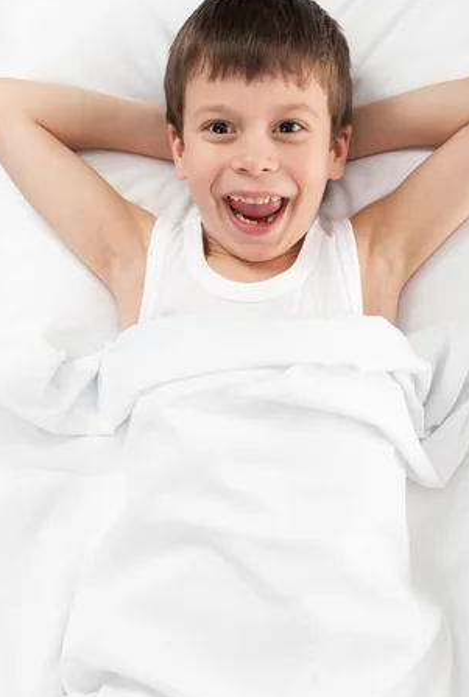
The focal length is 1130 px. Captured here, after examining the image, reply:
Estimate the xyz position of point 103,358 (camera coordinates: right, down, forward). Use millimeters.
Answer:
(-139, 11, 1196)

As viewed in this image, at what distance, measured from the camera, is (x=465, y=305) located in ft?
4.11

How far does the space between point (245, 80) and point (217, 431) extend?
0.38 m

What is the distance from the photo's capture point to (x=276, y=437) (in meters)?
1.07

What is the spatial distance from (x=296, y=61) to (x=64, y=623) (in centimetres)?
63

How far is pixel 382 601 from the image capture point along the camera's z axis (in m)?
0.99

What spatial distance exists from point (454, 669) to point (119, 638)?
0.31 meters

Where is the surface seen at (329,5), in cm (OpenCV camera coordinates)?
(12, -43, 142)

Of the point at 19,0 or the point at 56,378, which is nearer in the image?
the point at 56,378

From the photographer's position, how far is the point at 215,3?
1266 mm

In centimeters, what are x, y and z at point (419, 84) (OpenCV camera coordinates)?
(22, -32, 136)

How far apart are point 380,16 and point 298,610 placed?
79cm

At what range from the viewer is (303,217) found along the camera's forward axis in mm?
1239

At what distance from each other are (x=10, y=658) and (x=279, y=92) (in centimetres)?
63

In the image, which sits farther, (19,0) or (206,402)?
(19,0)

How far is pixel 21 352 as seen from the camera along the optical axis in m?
1.18

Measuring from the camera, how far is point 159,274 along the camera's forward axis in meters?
1.27

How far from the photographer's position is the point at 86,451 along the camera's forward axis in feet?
3.86

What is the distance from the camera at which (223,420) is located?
108 centimetres

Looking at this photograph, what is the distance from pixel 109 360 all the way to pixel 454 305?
0.39 metres

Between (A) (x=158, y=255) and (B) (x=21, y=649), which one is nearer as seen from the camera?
(B) (x=21, y=649)
